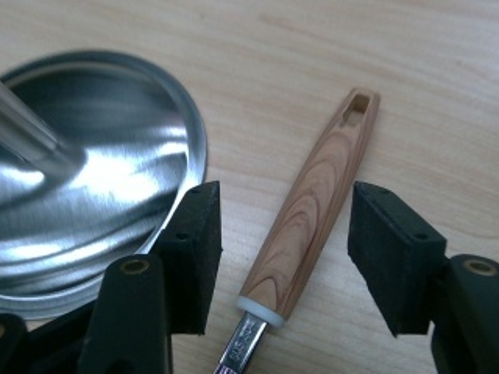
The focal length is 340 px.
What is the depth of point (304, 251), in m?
0.135
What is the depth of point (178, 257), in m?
0.072
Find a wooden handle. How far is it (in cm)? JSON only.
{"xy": [287, 257], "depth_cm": 13.2}
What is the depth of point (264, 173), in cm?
16.7
